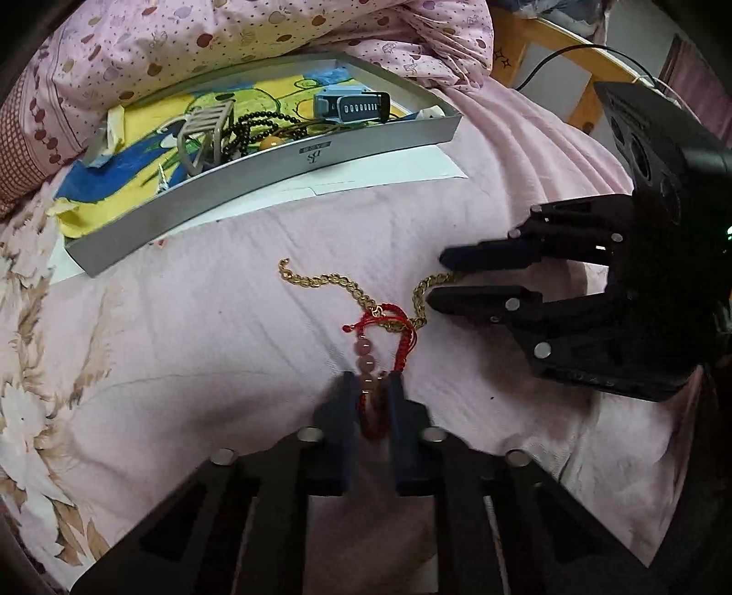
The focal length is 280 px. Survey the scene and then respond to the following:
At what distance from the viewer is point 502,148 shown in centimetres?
23.9

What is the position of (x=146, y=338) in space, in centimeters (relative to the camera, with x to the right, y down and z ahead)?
(-11.4, 1.5, 11.1)

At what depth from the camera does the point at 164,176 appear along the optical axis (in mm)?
165

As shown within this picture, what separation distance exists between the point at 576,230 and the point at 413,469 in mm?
146

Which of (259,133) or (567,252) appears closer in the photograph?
(567,252)

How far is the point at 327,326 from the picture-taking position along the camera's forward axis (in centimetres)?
13.3

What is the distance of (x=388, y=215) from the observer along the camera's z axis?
174 millimetres

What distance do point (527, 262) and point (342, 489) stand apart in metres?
0.143

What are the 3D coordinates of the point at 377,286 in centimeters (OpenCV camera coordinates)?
(0.5, -1.2, 14.7)

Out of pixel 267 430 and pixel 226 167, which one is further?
pixel 226 167

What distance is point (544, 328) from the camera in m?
0.105

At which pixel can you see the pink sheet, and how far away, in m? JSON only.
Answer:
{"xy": [206, 330], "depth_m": 0.121}

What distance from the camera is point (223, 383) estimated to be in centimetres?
11.0

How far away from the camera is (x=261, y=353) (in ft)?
0.396

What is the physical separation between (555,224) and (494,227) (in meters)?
0.054

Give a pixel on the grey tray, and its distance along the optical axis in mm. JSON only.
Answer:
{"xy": [256, 183], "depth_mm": 165}

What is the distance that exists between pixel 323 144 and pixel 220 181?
7.2 centimetres

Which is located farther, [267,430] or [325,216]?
[325,216]

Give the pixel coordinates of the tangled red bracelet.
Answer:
(384, 339)

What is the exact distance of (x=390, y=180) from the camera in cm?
19.5
